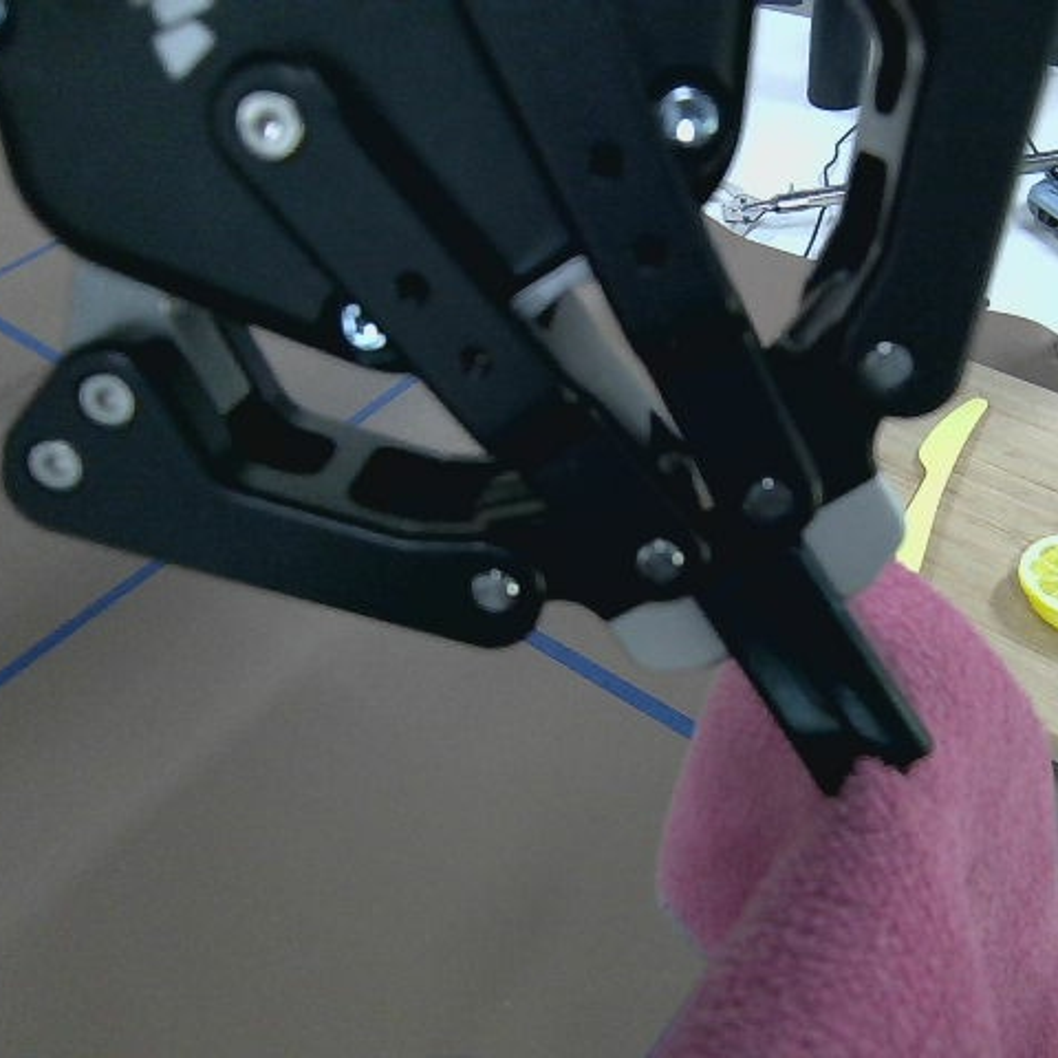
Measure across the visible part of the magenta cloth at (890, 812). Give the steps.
True size ≈ 7.1 cm
Edge pixels: (671, 812), (1054, 812)
Apparent size = 1054 − 671 = 383 px
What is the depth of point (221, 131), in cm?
9.2
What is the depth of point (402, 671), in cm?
53.1
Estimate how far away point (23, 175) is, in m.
0.093
